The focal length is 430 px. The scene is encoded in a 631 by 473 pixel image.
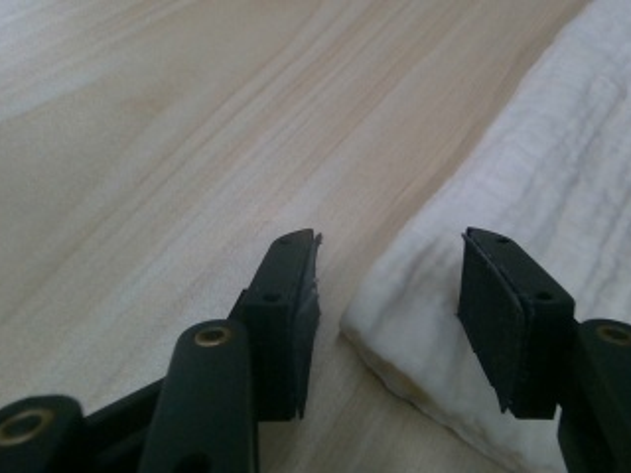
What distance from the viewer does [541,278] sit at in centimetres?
7.1

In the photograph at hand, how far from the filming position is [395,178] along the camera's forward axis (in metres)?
0.135

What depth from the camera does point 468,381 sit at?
0.291 feet

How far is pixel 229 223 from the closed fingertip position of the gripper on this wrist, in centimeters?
4.4

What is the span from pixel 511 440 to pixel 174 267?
8.7 cm

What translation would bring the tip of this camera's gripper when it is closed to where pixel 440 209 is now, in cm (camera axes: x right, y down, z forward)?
(1.7, -1.5, 0.5)

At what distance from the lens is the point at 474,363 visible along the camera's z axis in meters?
0.086

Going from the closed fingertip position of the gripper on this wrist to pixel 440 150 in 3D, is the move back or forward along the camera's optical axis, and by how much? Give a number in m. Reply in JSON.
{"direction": "forward", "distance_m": 0.031}

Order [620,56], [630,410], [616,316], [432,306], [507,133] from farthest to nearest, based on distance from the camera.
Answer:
[620,56], [507,133], [616,316], [432,306], [630,410]

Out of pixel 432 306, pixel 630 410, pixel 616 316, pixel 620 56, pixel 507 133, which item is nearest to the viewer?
pixel 630 410

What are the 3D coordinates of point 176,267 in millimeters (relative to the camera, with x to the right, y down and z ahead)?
(-35, 8, 112)

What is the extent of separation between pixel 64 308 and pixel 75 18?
9.8 centimetres

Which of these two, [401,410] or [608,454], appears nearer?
[608,454]

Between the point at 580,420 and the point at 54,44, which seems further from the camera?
the point at 54,44

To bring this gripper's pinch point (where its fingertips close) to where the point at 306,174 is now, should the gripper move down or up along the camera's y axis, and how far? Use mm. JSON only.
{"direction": "up", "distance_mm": 26}

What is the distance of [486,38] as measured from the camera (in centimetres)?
17.5

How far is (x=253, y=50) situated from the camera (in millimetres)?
150

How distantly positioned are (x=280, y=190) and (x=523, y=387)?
0.272 feet

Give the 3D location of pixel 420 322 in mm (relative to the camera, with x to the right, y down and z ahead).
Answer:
(23, 19, 93)

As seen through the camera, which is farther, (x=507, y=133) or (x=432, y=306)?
(x=507, y=133)

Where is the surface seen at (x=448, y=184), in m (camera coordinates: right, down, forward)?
(0.040, -0.016, 0.126)

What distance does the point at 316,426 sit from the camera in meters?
0.100

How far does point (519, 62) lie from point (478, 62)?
0.067 feet

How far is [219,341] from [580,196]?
12.0 centimetres

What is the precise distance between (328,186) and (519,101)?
7.7 centimetres

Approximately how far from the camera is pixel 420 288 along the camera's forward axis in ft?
0.298

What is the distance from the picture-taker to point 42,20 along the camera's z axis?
14.2cm
